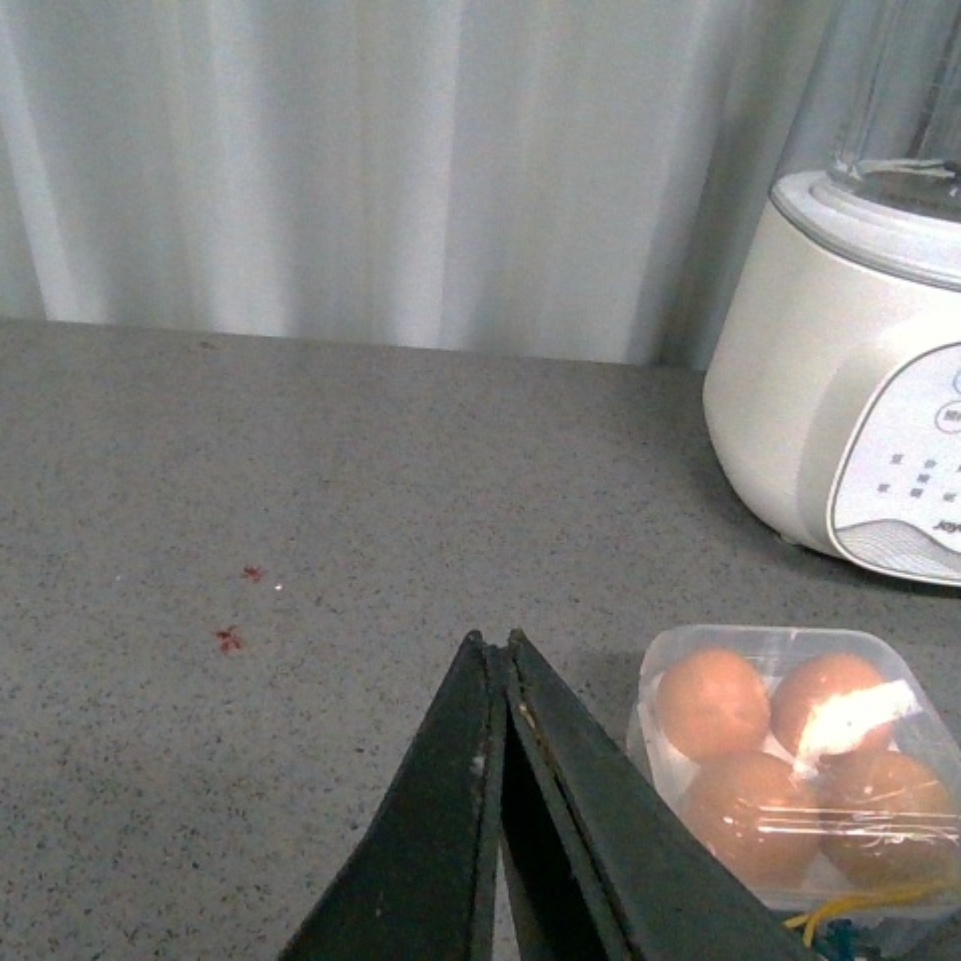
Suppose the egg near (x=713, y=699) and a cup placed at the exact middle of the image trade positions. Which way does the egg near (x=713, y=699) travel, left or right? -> Left.
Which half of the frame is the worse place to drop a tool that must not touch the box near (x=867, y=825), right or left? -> Right.
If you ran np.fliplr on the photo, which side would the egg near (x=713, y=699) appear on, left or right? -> Left.
